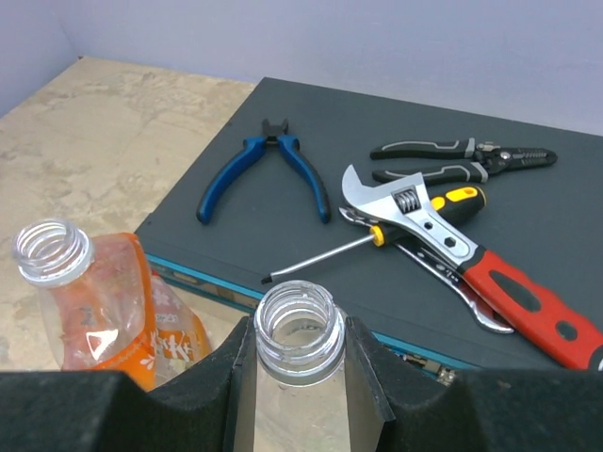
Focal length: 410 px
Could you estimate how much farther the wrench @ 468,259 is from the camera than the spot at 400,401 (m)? 0.234
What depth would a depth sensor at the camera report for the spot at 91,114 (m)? 0.580
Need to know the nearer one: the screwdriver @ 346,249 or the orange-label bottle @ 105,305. orange-label bottle
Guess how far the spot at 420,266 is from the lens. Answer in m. 0.328
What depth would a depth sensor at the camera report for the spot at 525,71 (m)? 0.450
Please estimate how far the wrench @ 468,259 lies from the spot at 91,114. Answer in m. 0.536
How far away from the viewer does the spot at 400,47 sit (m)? 0.487
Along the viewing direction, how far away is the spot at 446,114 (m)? 0.445
